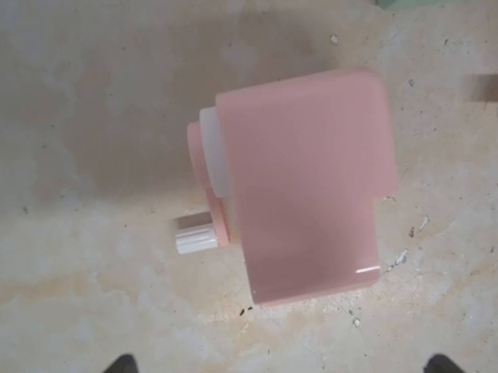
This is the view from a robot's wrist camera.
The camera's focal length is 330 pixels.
Prompt: Give the lateral move that would center the gripper on the pink sharpener at [293, 142].
Response: Right by 0.007 meters.

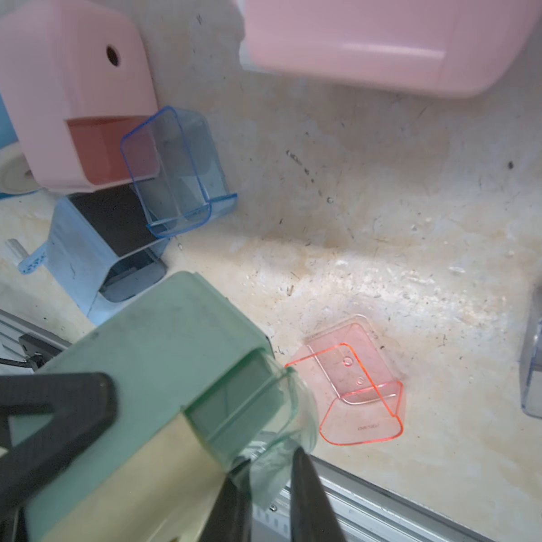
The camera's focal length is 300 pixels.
Prompt: Give the lateral move that would center the gripper on the small pink sharpener at [66, 55].
A. left by 0.093 meters
B. right by 0.093 meters
Response: A

